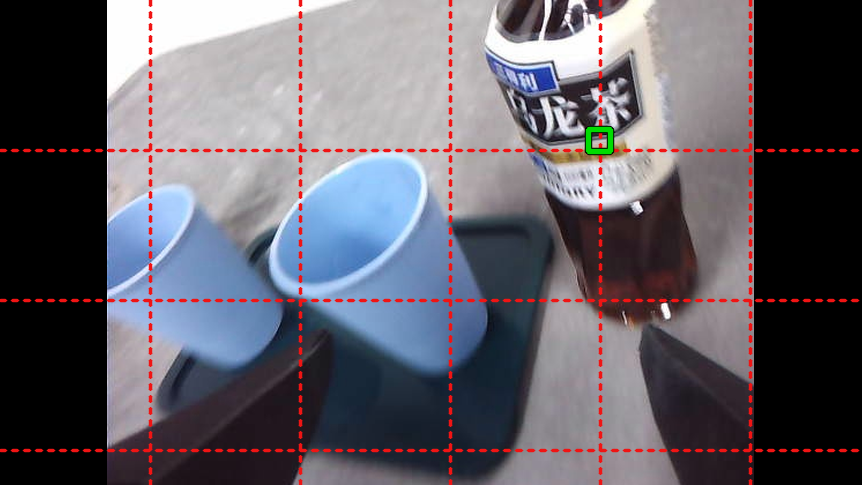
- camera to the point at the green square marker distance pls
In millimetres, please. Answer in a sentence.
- The point at the green square marker sits about 178 mm away.
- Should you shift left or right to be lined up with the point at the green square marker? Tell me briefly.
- Right, no doubt.
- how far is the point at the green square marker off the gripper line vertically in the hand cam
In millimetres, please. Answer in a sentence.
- Offset is 33 mm up.
